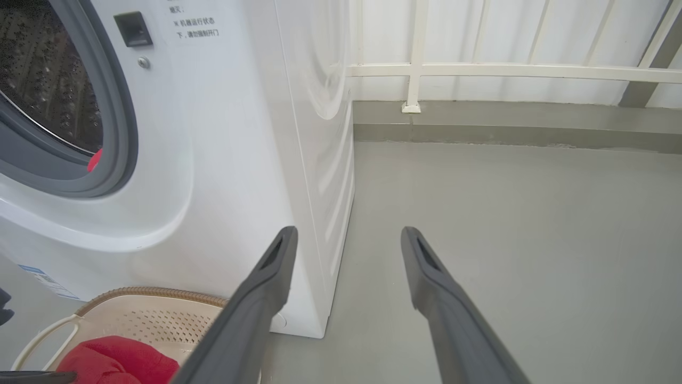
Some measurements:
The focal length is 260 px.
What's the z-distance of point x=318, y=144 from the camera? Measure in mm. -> Approximately 339mm.
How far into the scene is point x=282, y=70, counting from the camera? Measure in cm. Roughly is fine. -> Around 21cm.
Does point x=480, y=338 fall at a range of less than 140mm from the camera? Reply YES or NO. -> YES
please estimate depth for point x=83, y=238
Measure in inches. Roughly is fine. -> Looks like 15in.
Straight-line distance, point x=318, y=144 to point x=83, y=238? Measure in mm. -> Estimated: 371mm.
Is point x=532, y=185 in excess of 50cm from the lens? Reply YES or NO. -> YES
